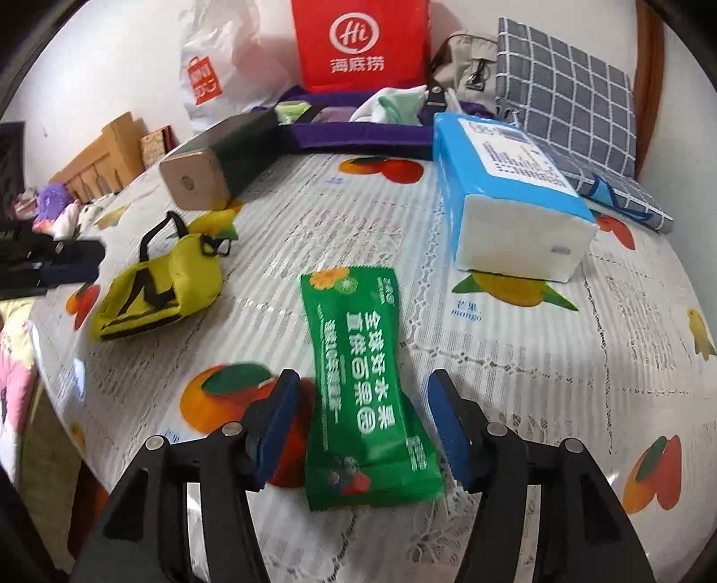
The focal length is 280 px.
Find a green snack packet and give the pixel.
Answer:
(363, 381)

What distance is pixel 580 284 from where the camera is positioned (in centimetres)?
15.2

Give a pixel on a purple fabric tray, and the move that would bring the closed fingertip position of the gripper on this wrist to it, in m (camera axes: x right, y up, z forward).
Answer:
[359,137], offset (-0.006, 0.211, 0.121)

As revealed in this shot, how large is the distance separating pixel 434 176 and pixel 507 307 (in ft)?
0.510

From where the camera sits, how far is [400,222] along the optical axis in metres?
0.194

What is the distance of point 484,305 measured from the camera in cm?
14.6

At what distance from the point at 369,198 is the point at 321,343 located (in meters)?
0.137

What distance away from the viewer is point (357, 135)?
250 millimetres

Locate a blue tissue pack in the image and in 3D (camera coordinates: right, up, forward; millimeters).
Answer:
(507, 189), at (74, 60, 120)

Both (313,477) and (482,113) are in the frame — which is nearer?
(313,477)

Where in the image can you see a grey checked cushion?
(565, 103)

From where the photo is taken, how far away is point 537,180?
126 mm

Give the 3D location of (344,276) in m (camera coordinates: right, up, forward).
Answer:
(-0.011, 0.016, 0.153)

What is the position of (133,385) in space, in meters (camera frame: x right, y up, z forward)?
(-0.143, -0.049, 0.121)

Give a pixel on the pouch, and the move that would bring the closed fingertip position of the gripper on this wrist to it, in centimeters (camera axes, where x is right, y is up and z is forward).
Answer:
(157, 292), offset (-13.7, 4.5, 1.5)

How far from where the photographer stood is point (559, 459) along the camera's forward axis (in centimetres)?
5.6

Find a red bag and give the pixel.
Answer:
(359, 45)

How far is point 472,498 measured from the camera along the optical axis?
8.8cm

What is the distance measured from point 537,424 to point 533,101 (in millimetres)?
411

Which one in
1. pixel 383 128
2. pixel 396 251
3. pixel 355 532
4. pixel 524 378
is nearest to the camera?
pixel 355 532

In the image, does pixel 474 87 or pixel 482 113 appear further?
pixel 474 87

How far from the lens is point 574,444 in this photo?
58mm

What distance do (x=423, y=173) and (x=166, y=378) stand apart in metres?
0.266
